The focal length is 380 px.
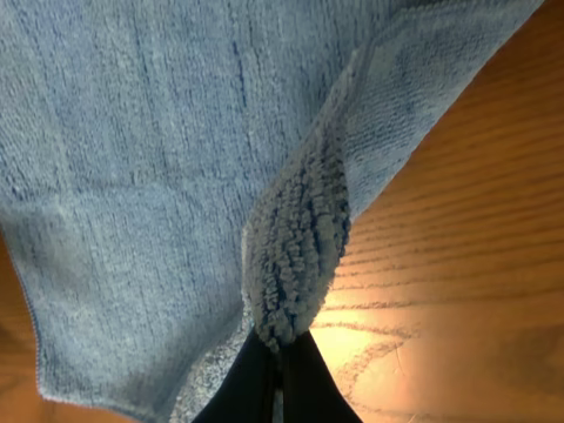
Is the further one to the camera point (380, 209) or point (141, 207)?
point (141, 207)

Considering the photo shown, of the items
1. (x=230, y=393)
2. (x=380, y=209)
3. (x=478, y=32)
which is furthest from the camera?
(x=380, y=209)

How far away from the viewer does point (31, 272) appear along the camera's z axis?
0.782ft

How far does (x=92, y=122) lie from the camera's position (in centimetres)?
19.9

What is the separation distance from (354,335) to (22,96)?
0.22 meters

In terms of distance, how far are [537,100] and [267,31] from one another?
0.11 m

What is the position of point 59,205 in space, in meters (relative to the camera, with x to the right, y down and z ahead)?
(-0.130, -0.004, 0.219)

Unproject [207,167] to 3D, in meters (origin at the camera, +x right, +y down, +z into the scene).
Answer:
(-0.037, -0.022, 0.190)

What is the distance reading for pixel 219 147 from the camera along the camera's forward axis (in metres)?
0.19

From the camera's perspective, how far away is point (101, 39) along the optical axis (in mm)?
184

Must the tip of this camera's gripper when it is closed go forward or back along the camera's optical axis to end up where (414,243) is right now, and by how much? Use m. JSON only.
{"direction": "forward", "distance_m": 0.085}

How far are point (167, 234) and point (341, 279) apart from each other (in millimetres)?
96

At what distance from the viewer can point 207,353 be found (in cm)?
21.7

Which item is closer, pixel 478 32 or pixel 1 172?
pixel 478 32

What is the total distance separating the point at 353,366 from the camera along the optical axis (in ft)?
0.68

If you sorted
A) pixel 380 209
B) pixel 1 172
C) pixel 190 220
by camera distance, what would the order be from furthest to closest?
1. pixel 1 172
2. pixel 190 220
3. pixel 380 209

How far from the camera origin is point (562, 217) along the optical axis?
0.531 ft

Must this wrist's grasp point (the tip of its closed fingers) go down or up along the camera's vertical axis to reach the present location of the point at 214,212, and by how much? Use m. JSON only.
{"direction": "up", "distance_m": 0.034}

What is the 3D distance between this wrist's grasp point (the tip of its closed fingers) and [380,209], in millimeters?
103

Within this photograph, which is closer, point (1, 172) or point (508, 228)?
point (508, 228)

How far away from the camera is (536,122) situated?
0.506 ft

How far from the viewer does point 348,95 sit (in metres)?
0.16

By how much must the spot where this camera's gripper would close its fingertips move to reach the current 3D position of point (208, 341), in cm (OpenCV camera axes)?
(-4.1, 4.0, 12.4)

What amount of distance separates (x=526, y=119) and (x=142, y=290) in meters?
0.21

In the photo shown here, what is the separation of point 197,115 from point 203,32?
3.7 cm

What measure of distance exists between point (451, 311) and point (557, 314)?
4.4 cm

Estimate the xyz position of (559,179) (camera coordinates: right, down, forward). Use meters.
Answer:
(0.115, -0.013, 0.158)
